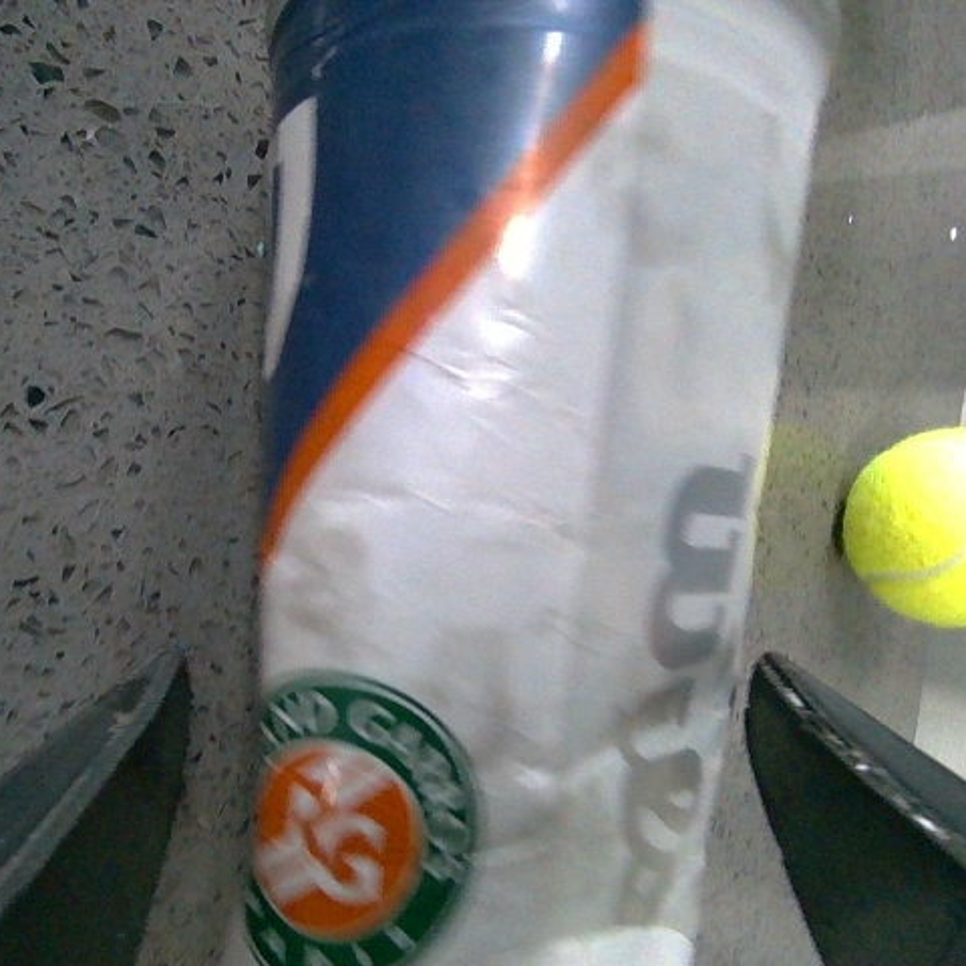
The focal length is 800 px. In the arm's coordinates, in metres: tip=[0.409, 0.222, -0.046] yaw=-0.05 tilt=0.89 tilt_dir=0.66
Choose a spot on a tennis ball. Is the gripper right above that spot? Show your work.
Tennis ball: at (938, 522)
Going straight down, the gripper lands at: (454, 672)
Offset right in the picture: about 0.222 m
Offset up in the picture: about 0.017 m
Picture right, in the arm's axes = (cos(yaw), sin(yaw)) = (cos(-0.05), sin(-0.05)) = (0.999, -0.050)
Picture up, in the arm's axes = (-sin(yaw), cos(yaw)) = (0.050, 0.999)
Move = offset right * picture right + offset up * picture up = 0.222 * (0.999, -0.050) + 0.017 * (0.050, 0.999) = (0.223, 0.006) m
New position = tip + move = (0.409, 0.222) + (0.223, 0.006) = (0.632, 0.228) m
Distance to move = sqrt(0.223^2 + 0.006^2) = 0.223 m
Lined up (within 0.02 m)? 0.223 >= 0.02, so no
